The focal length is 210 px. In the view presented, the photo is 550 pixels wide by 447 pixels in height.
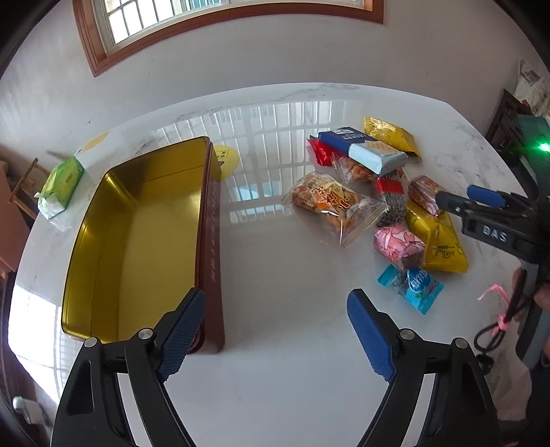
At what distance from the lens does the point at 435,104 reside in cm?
40.0

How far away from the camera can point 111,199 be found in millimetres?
238

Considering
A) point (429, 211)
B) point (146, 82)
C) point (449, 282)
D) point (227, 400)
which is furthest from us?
point (146, 82)

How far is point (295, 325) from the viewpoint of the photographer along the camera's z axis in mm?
160

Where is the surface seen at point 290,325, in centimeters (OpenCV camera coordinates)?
(1.2, 7.6, 16.1)

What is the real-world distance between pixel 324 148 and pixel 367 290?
7.07 inches

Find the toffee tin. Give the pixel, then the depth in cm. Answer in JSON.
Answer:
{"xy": [144, 234], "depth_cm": 22.2}

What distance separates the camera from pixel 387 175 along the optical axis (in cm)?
19.4

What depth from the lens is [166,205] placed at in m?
0.244

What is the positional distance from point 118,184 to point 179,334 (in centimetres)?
28.7

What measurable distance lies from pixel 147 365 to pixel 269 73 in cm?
115.3

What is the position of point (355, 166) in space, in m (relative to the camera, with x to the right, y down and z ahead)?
(0.092, -0.076, 0.223)

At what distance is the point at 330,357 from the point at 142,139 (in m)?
0.502

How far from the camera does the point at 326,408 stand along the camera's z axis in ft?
0.391

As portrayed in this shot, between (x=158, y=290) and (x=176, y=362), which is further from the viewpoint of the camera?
(x=158, y=290)

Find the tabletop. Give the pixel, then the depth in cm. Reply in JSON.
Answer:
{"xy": [275, 378], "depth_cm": 13.8}

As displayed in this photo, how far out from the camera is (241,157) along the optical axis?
10.96 inches

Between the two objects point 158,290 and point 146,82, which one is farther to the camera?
point 146,82

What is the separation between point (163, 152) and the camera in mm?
234
